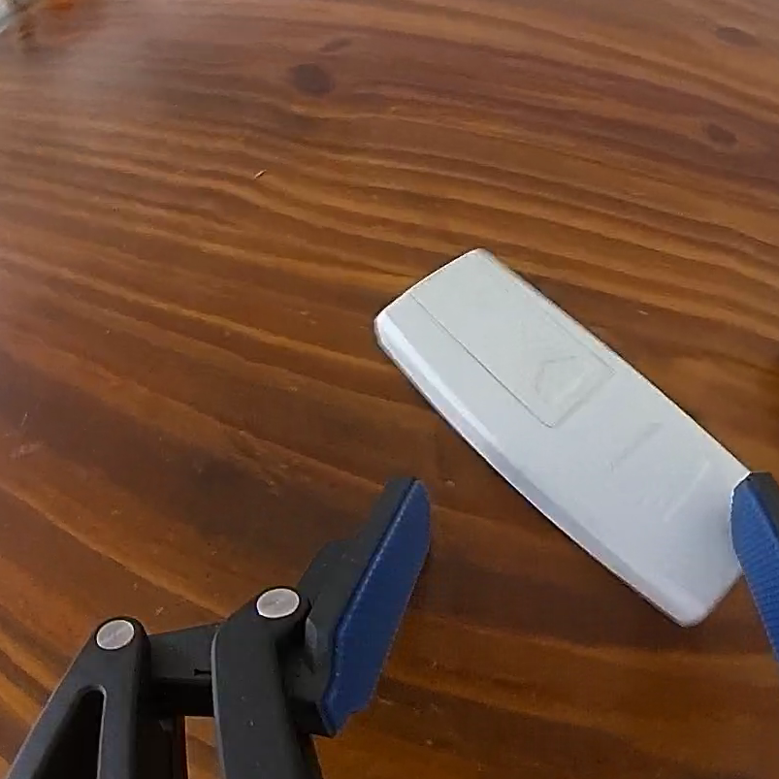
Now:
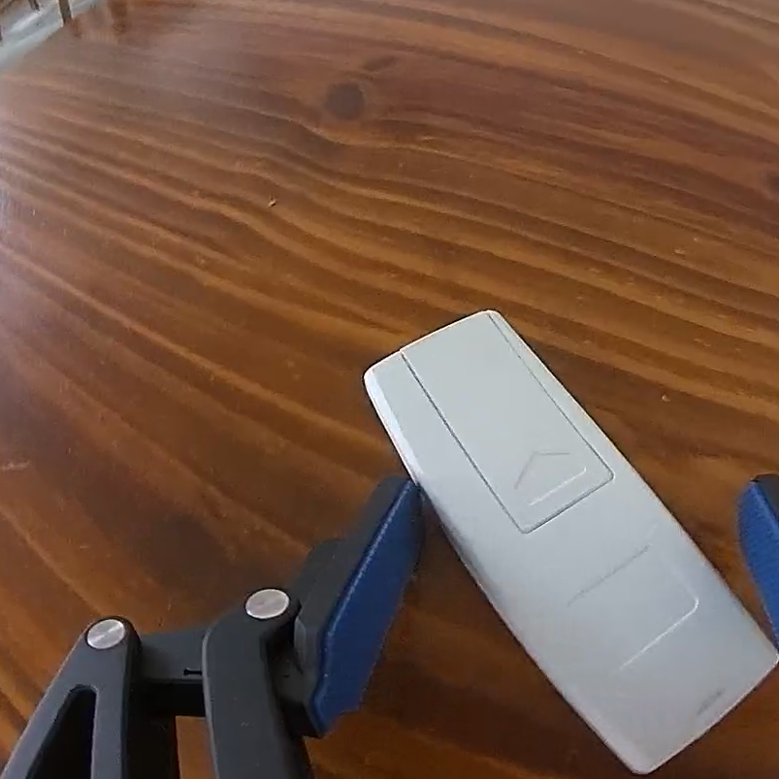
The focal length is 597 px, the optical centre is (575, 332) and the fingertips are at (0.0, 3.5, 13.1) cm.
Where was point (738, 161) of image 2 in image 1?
[675, 115]
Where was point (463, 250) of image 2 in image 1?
[446, 202]
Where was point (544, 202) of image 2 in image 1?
[511, 156]
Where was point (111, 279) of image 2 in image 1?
[104, 258]
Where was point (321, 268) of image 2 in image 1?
[318, 226]
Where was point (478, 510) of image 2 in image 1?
[502, 416]
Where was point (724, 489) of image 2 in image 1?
[704, 384]
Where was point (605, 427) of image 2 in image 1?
[598, 335]
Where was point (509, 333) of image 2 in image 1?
[501, 266]
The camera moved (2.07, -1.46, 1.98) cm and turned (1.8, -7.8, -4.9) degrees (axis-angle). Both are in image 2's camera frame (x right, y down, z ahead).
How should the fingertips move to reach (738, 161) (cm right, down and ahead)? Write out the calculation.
Match in image 1: (675, 115)
Lens distortion: small
Without the rotation = (675, 115) rotated by (-1.8, 7.8, 4.9) degrees = (777, 142)
Parallax in x = 777 - 738 = 39 px
Pixels from centre = 777 - 575 = 202 px
Depth = (focal length * move right - pixels from centre * move ahead) / parallax = (597 * 2.07 - 202 * 1.98) / 39 = (1235.79 - 399.96) / 39 = 835.83 / 39 = 21.4 cm
Right of the camera ≈ 6.2 cm
Down from the camera ≈ -6.5 cm
Offset = (right, down, depth) - fingertips = (6.2, -6.5, 21.4) - (0.0, 3.5, 13.1) = (6.2, -10.0, 8.3) cm
Is that point where the fingertips would close? no
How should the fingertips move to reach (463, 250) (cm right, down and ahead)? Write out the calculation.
Match in image 1: (446, 202)
Lens distortion: small
Without the rotation = (446, 202) rotated by (-1.8, 7.8, 4.9) degrees = (540, 217)
Parallax in x = 540 - 463 = 77 px
Pixels from centre = 540 - 575 = -35 px
Depth = (focal length * move right - pixels from centre * move ahead) / parallax = (597 * 2.07 - (-35) * 1.98) / 77 = (1235.79 - (-69.3)) / 77 = 1305.09 / 77 = 16.9 cm
Right of the camera = (x - centre x) * depth / focal length = (463 - 575) * 16.9 / 597 = -3.2 cm
Down from the camera = (y - centre y) * depth / focal length = (250 - 332) * 16.9 / 597 = -2.3 cm
Offset = (right, down, depth) - fingertips = (-3.2, -2.3, 16.9) - (0.0, 3.5, 13.1) = (-3.2, -5.8, 3.8) cm
Is that point where the fingertips would close? no
